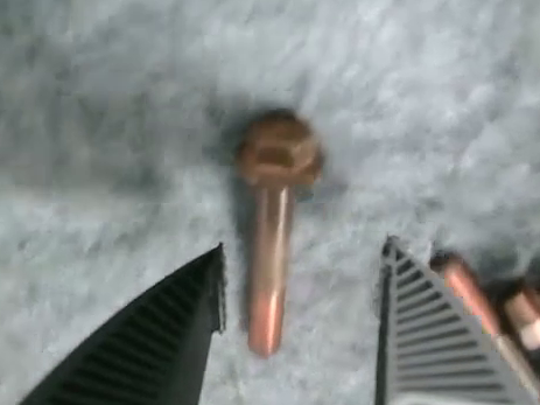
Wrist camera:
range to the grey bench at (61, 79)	122 mm.
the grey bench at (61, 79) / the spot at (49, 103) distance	7 mm.
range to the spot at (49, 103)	125 mm.
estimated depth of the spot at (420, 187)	135 mm.
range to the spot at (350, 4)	112 mm.
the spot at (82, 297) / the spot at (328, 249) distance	74 mm.
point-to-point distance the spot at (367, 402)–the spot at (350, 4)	126 mm.
